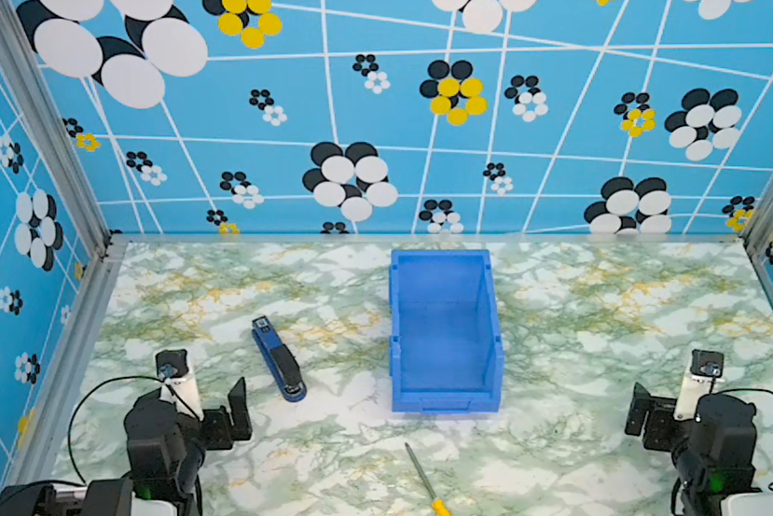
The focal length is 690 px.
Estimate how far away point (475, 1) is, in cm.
94.1
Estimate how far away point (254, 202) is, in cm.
122.1
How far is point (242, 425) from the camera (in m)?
0.88
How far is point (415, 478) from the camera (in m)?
0.94
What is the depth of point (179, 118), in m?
1.08
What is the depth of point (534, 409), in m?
1.01
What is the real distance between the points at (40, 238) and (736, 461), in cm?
101.9
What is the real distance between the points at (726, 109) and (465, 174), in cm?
41.2
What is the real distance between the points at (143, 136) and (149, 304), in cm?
27.1
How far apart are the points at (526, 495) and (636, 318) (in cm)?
37.0
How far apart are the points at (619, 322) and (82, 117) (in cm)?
91.1
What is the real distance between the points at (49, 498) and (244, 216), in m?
0.76
